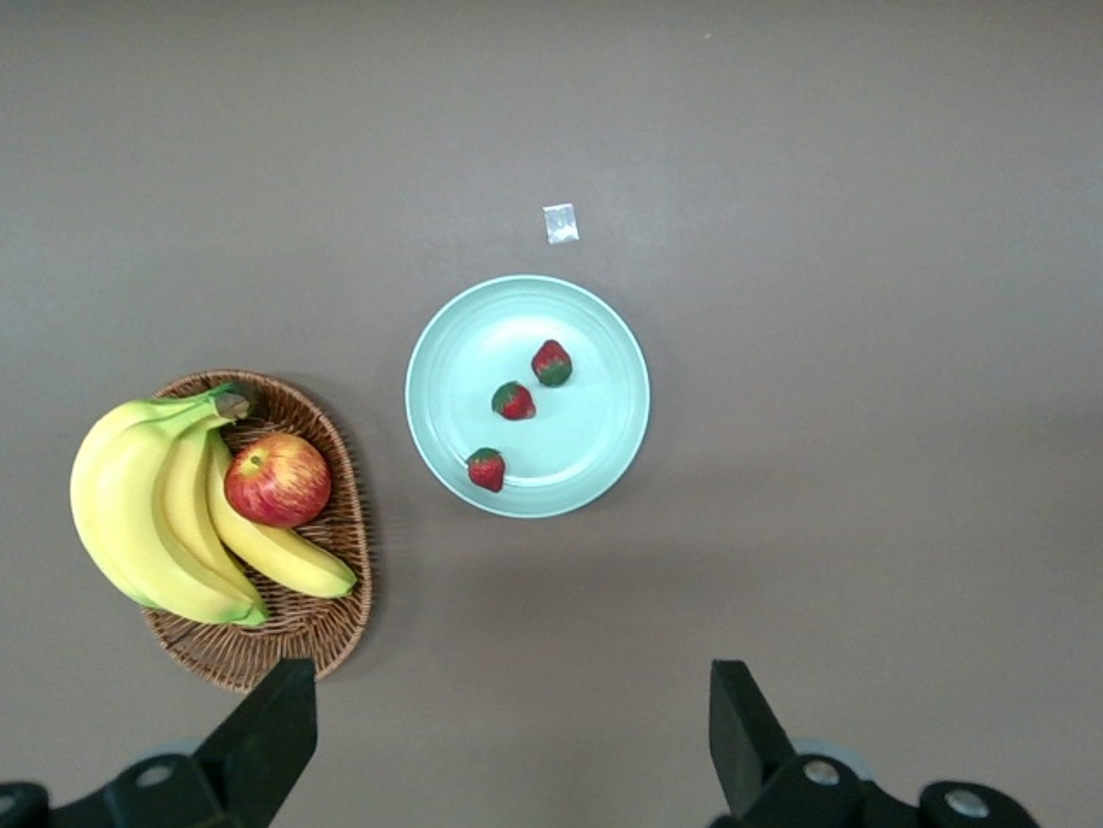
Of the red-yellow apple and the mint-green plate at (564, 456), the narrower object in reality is the red-yellow apple.
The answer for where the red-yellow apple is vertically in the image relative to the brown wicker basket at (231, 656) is up.
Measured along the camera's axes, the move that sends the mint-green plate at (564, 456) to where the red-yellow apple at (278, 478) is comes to 21.9 centimeters left, 1.4 centimeters down and 5.5 centimeters back.
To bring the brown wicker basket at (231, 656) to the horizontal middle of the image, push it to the right.
